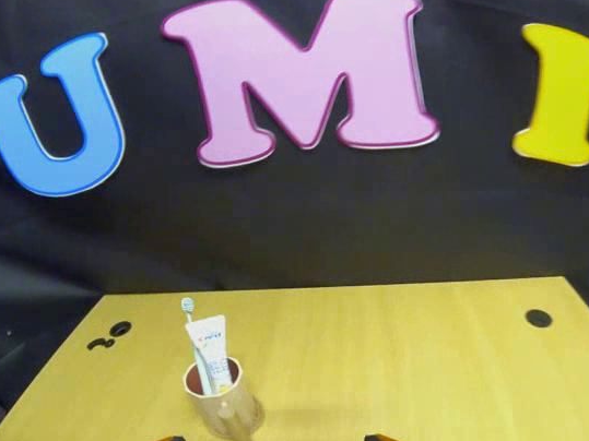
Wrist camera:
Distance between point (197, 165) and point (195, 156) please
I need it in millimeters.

18 millimeters

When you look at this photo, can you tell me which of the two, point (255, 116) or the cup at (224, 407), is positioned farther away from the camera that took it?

Point (255, 116)

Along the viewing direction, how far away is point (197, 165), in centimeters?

54.9 centimeters

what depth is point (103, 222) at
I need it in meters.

0.617 meters

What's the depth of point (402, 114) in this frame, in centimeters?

49.4 centimeters

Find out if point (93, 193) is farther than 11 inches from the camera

Yes

